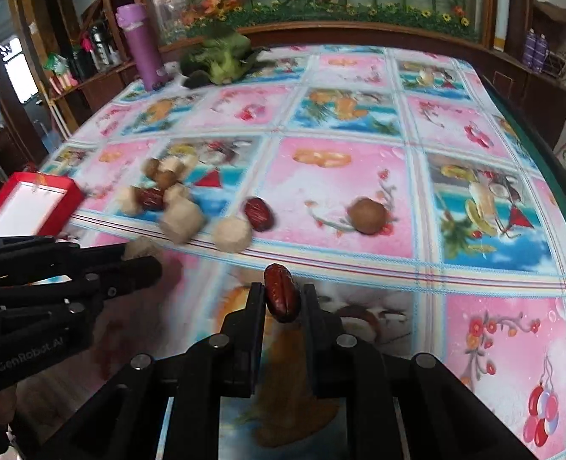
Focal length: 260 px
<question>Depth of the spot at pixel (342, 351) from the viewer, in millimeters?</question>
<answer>It's roughly 75 millimeters from the lens.</answer>
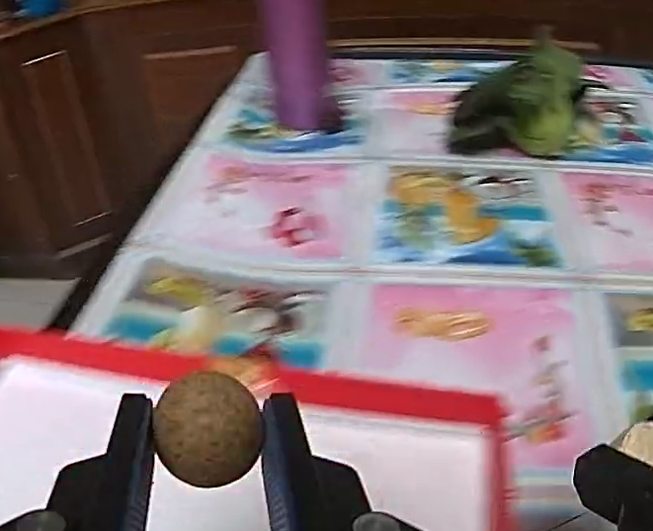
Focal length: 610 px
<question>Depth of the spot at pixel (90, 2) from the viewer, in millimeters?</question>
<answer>It's roughly 1275 millimeters from the lens.</answer>
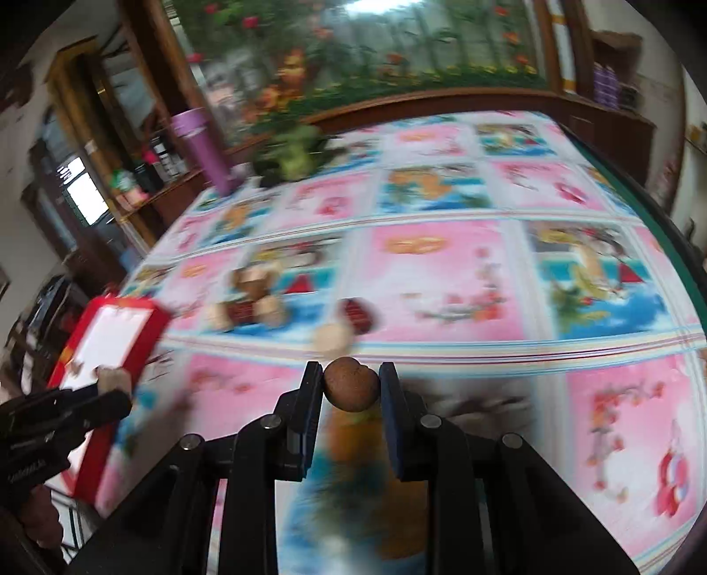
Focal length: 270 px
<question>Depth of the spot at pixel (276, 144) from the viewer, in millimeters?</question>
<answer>It's roughly 371 millimeters from the lens.</answer>
